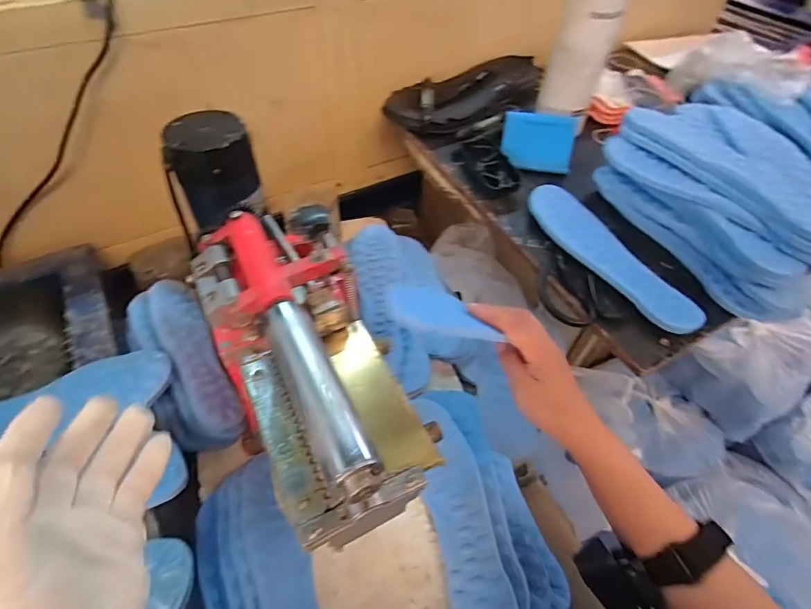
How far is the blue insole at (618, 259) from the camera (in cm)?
51.0
